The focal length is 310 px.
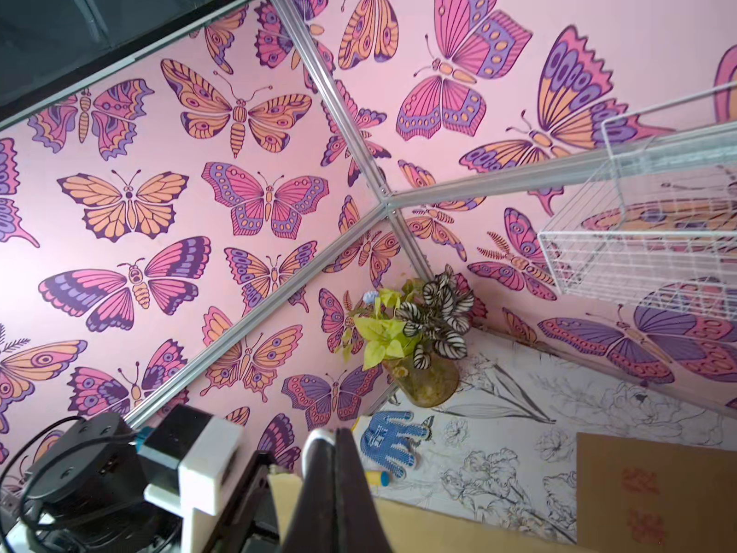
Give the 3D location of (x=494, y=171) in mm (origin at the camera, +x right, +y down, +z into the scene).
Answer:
(214, -171, 565)

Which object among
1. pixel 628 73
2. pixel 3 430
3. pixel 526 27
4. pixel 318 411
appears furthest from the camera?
pixel 318 411

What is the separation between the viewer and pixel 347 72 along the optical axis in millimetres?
689

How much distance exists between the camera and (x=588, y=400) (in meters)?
0.616

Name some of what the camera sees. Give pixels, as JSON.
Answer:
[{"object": "white closure string", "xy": [314, 438]}]

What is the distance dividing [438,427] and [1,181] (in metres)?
0.975

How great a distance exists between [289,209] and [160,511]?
0.629 metres

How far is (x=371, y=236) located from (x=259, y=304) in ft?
1.144

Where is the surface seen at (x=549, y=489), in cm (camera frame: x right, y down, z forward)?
(28.4, 31.6, 53.9)

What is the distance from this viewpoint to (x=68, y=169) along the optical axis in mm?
534

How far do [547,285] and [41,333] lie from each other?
0.996 metres

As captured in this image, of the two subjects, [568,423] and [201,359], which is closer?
[568,423]

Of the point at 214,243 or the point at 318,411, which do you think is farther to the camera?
the point at 318,411

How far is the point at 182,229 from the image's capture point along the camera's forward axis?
641 millimetres

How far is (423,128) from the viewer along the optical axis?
2.083 ft

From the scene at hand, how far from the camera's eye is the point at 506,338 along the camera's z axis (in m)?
0.831

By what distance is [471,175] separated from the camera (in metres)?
0.623

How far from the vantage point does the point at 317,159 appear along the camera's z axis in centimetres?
77.3
